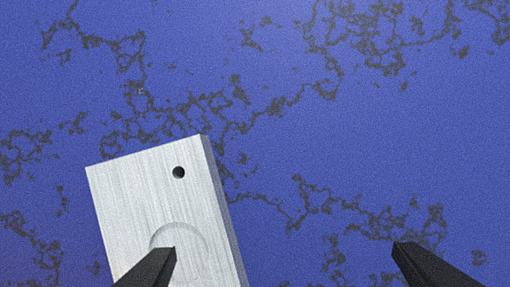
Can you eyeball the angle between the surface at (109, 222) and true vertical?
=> 90 degrees
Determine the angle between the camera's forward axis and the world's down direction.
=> 5 degrees
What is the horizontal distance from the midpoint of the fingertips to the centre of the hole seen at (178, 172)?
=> 6 centimetres
